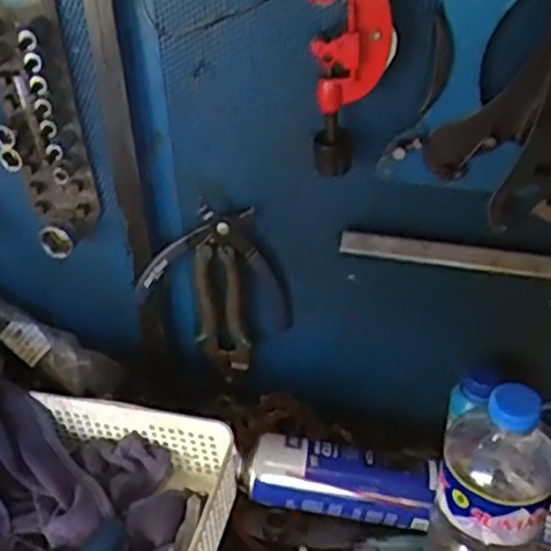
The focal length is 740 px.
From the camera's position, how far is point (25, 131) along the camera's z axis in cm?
63.2

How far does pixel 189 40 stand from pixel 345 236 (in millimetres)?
198

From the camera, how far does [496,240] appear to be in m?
0.588

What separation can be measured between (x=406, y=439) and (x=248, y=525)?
7.16 inches

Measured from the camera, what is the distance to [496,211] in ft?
1.884

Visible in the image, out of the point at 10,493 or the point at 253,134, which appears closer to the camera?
the point at 253,134

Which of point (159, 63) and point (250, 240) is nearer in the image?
point (159, 63)

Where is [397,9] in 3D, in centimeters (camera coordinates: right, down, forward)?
(8.0, -17.5, 50.1)

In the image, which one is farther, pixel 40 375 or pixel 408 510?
pixel 40 375

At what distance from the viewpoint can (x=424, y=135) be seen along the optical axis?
1.807ft

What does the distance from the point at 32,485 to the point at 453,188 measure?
0.448 m

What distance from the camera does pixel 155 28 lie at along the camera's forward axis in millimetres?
568

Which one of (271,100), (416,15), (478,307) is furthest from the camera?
(478,307)

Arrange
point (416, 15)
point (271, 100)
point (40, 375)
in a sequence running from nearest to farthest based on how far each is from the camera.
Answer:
point (416, 15) < point (271, 100) < point (40, 375)

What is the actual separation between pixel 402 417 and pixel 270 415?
0.436 feet

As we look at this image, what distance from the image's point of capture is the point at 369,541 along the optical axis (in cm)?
66.9

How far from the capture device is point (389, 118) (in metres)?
0.551

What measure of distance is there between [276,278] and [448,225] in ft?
0.555

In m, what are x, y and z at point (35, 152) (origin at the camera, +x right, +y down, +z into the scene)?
(-0.207, -0.106, 0.634)

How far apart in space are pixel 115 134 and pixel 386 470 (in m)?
0.376

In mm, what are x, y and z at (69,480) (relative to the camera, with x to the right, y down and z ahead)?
(-186, 185, 658)

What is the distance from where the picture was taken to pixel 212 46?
56.8cm

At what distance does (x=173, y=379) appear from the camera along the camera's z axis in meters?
0.784
